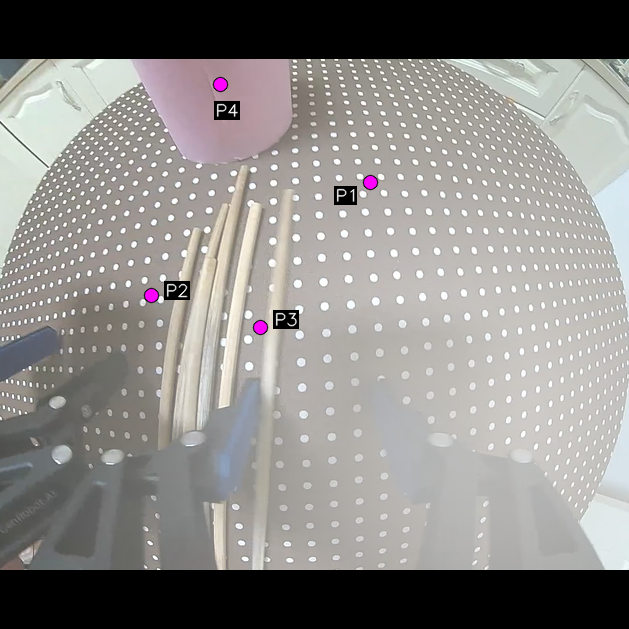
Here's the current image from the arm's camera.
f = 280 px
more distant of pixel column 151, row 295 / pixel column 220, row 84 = pixel column 151, row 295
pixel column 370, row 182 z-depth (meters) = 0.14
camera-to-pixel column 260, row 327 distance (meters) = 0.12
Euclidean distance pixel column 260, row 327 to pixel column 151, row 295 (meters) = 0.06
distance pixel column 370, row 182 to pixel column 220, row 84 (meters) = 0.09
